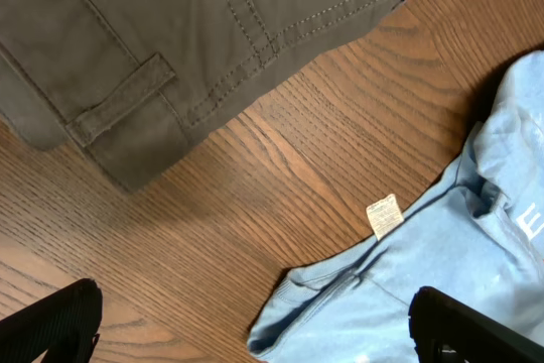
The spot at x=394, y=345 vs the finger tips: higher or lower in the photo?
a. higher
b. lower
b
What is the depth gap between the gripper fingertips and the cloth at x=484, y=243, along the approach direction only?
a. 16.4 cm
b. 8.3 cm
a
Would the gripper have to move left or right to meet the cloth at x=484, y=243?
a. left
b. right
b
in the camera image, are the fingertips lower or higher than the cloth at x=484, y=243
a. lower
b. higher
a
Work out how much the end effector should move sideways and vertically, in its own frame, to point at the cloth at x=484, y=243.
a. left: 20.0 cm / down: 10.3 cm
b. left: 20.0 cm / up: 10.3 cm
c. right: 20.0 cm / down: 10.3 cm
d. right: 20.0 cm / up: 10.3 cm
c
